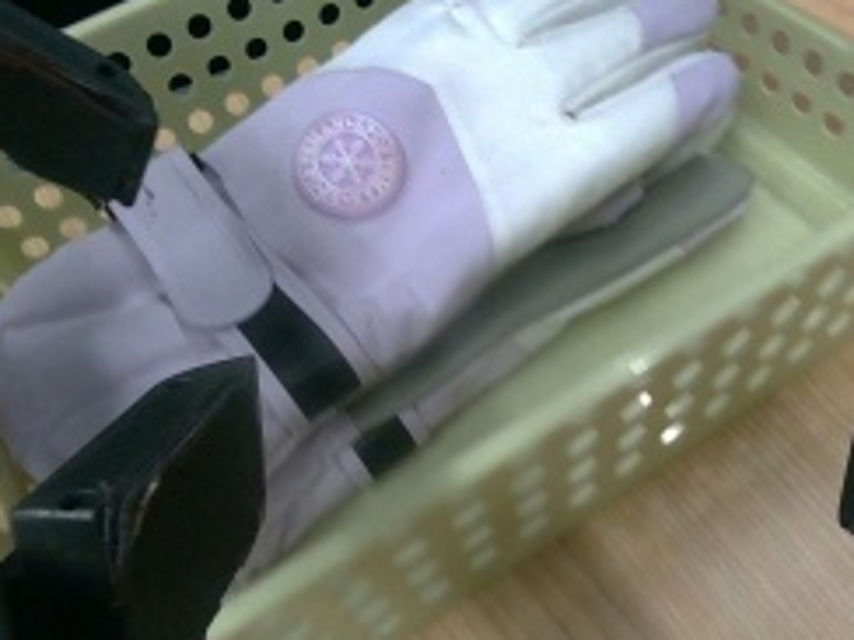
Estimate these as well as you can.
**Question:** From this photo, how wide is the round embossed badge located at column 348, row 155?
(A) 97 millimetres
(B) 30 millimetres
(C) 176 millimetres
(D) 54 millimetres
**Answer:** B

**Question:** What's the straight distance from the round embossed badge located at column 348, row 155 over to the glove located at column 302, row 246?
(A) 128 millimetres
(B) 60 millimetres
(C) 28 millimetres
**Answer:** C

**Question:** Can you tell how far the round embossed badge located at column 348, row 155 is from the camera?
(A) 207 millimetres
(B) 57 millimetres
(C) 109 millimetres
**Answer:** A

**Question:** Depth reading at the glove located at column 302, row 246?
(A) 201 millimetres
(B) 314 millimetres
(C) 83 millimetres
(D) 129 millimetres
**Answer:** A

